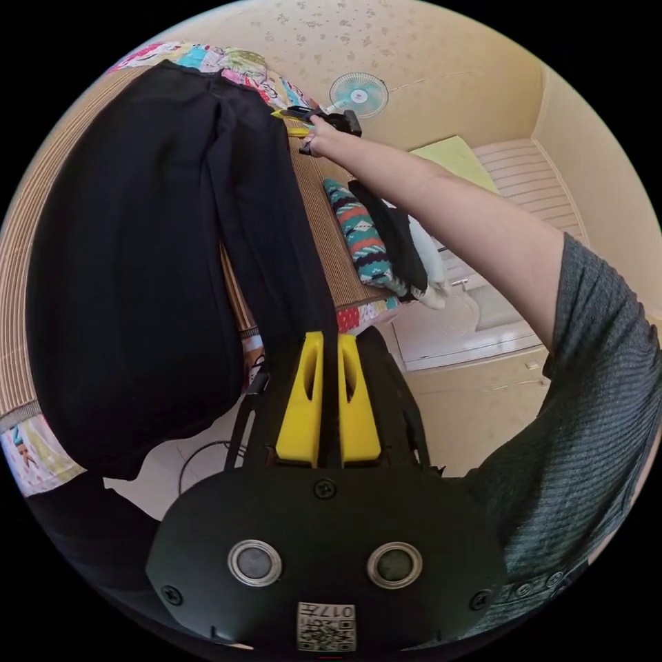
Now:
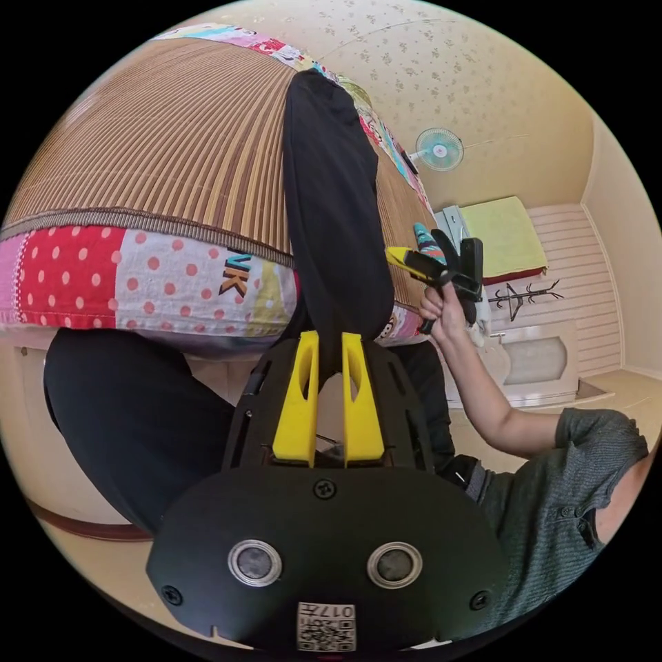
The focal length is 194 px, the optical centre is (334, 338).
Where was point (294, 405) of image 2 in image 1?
moved
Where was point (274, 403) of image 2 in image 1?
on the gripper
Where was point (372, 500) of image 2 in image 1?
on the gripper
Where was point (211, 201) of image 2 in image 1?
out of view
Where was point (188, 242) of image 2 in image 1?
out of view
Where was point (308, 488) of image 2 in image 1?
on the gripper
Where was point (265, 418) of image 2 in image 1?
on the gripper
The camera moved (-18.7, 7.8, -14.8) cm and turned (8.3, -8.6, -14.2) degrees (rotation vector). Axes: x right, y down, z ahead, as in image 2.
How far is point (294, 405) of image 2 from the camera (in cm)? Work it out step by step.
Match in image 1: it moved, so can't triangulate
Depth ≈ 7.7 cm
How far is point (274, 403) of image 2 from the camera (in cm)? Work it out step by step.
Match in image 1: it moves with the camera, so can't triangulate
Depth ≈ 7.7 cm
